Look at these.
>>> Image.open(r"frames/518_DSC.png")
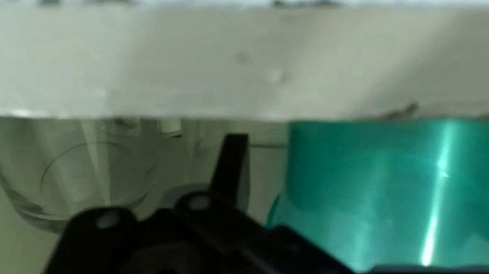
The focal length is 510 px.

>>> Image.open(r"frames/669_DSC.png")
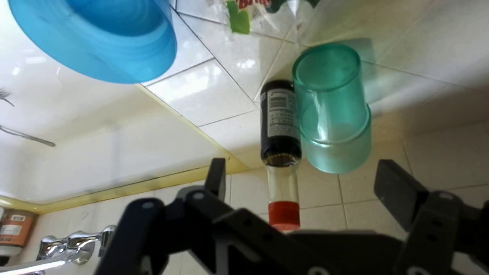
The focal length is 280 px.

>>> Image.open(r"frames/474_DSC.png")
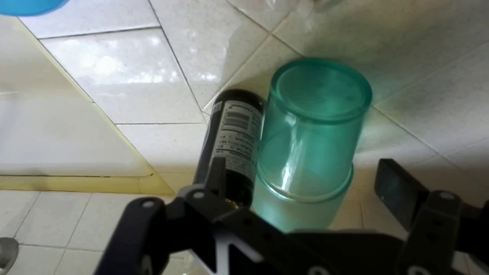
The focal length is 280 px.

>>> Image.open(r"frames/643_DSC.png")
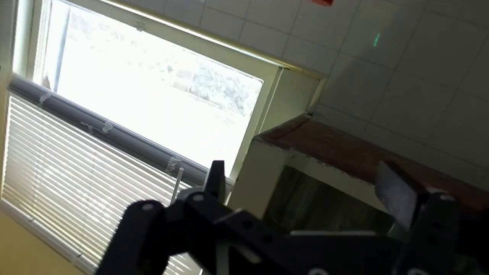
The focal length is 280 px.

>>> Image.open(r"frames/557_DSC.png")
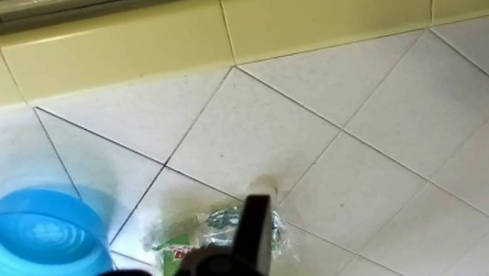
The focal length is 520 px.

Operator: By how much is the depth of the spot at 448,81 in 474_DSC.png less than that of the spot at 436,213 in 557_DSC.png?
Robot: 28.0 centimeters
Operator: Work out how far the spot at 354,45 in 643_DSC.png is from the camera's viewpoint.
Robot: About 55.1 centimeters
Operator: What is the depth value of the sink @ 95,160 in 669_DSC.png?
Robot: About 61.7 centimeters
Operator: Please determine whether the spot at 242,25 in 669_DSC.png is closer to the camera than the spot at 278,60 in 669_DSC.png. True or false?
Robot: True
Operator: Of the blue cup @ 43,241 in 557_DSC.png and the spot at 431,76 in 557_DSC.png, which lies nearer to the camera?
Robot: The spot at 431,76 in 557_DSC.png
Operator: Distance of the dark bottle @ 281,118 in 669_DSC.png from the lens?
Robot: About 30.4 centimeters
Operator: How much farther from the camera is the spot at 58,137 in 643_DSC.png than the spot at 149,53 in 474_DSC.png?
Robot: 68.2 centimeters
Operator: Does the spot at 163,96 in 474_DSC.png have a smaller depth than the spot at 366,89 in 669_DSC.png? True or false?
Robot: True
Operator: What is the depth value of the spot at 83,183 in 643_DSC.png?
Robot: About 91.0 centimeters
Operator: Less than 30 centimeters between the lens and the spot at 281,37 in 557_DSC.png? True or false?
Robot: False
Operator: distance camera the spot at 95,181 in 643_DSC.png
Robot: About 89.0 centimeters
